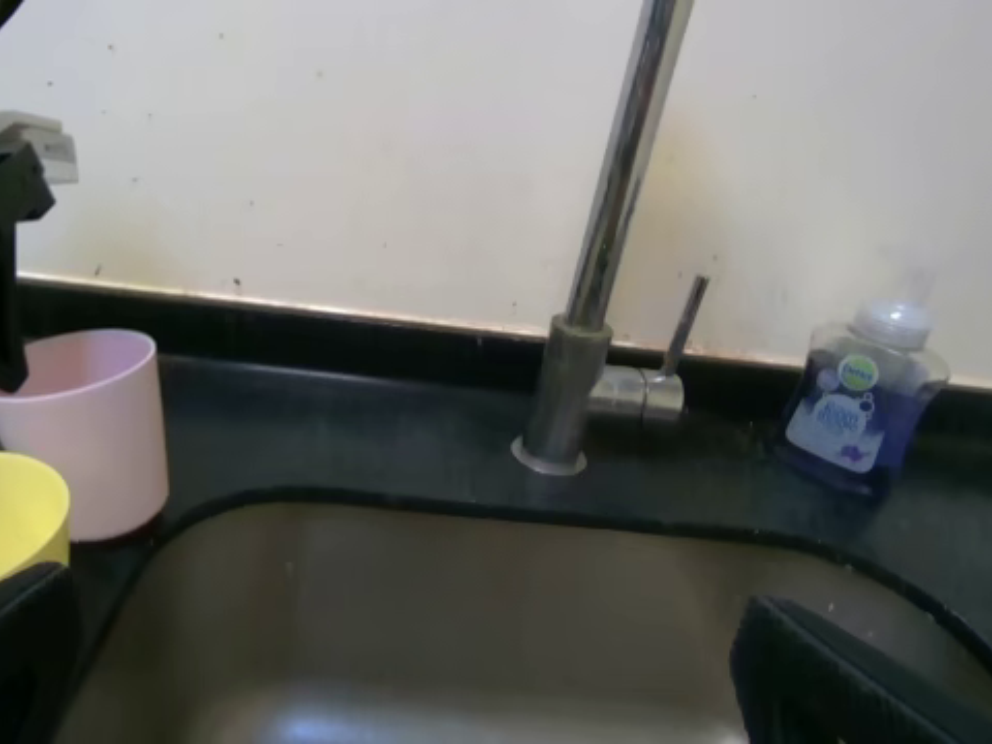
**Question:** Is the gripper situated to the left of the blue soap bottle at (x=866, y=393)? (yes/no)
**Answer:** Yes.

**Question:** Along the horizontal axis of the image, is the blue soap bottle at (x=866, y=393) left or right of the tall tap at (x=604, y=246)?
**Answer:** right

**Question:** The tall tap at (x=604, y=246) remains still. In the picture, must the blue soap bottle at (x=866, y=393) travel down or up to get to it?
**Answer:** up

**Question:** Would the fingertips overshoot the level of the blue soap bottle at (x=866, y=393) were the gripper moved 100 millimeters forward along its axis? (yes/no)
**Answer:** No.

